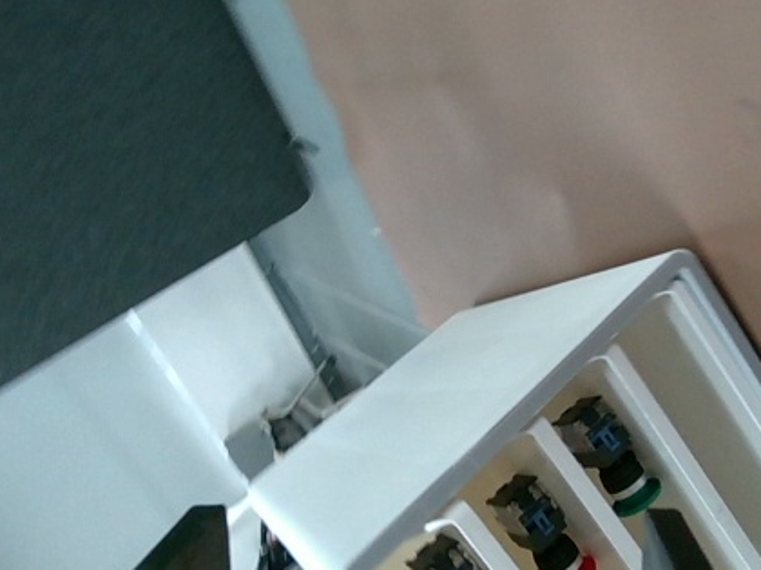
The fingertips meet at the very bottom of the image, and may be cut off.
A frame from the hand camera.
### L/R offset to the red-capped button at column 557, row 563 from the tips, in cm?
Right 5.9 centimeters.

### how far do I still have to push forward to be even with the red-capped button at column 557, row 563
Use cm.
Approximately 27.7 centimeters.

